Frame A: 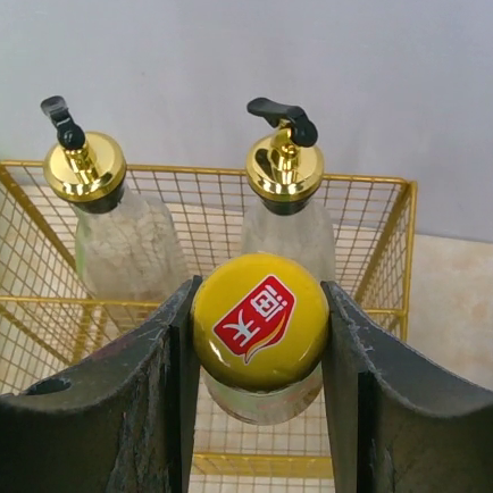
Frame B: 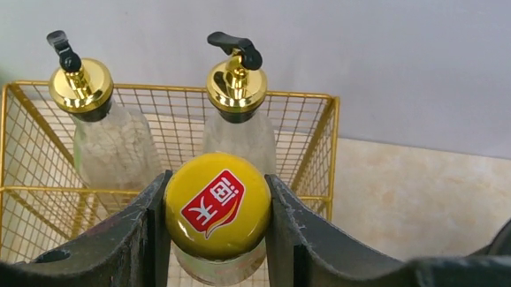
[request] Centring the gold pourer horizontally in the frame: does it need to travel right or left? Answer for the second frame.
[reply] Right
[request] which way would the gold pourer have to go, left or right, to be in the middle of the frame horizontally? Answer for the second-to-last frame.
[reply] Right
